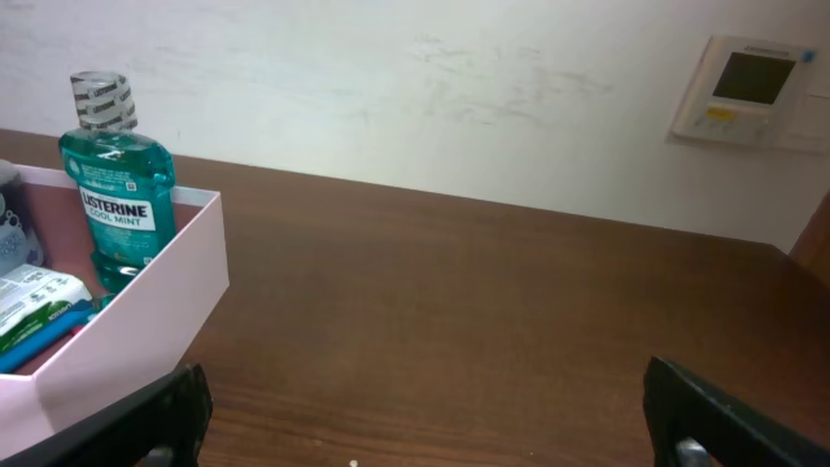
In a nearest-first ordering of the wall thermostat and the mouthwash bottle at (117, 161) by distance from the camera, would placing the mouthwash bottle at (117, 161) second be correct or wrong?
a: wrong b: correct
a

Seen from the camera, does reaching the wall thermostat from its left put the hand between the mouthwash bottle at (117, 161) and the wall thermostat?
a: no b: yes
b

If a tool sweeps the wall thermostat leftward in the camera image, does the wall thermostat get closer to the mouthwash bottle at (117, 161)?
a: no b: yes
b

If the two were slid sideways, each keeping its distance from the camera, until they overlapped in the picture, which of the wall thermostat or the mouthwash bottle at (117, 161) would be on top?
a: the wall thermostat b: the mouthwash bottle
b

